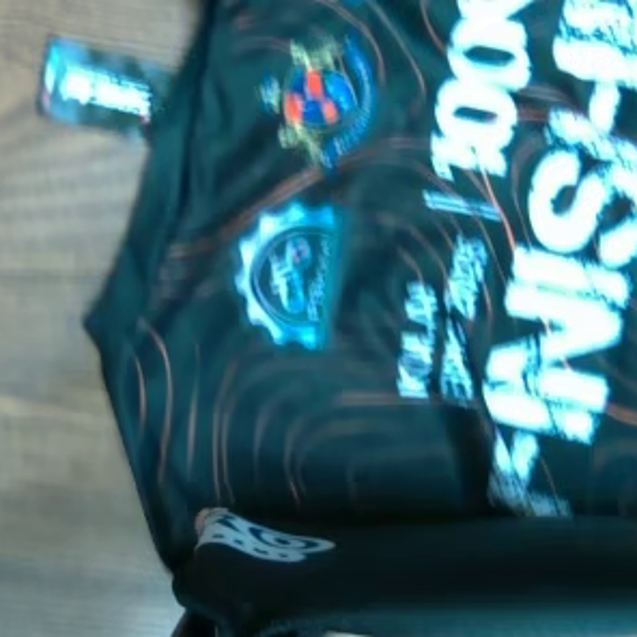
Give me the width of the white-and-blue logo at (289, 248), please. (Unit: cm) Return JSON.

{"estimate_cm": 4.0}

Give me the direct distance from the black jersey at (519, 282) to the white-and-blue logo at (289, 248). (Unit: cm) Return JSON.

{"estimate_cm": 9.6}

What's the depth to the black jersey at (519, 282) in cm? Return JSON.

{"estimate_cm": 28.5}

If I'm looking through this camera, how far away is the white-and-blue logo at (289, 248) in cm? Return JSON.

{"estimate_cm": 27.9}

